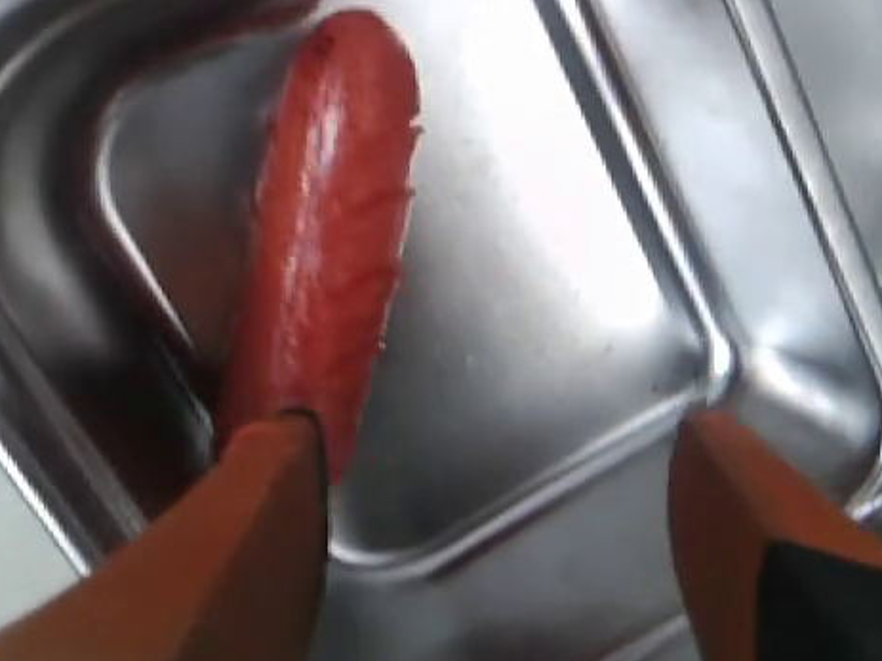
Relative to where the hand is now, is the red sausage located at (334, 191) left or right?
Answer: left
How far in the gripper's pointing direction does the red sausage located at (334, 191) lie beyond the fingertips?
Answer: 2.2 inches
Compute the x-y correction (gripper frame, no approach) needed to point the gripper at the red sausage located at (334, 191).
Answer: left by 1.1 inches and up by 0.8 inches
